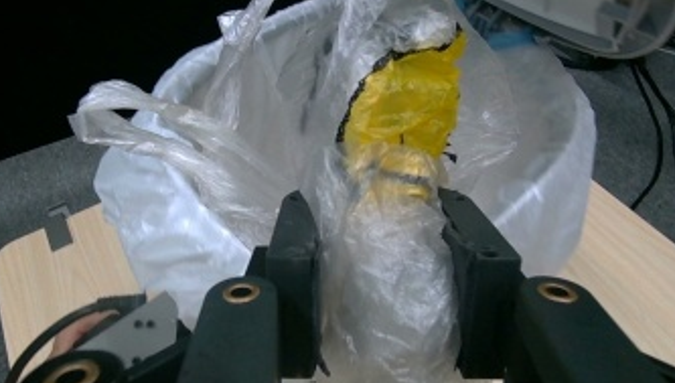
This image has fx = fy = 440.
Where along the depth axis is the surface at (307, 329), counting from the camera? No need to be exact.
It's roughly 8 centimetres from the lens.
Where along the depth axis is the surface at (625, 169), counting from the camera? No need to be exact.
It's roughly 136 centimetres from the lens.
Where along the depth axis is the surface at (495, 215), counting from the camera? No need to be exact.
It's roughly 19 centimetres from the lens.
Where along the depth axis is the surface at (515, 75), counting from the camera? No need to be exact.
It's roughly 25 centimetres from the lens.
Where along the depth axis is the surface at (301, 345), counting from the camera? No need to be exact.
It's roughly 8 centimetres from the lens.
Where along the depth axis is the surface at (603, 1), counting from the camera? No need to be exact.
It's roughly 18 centimetres from the lens.
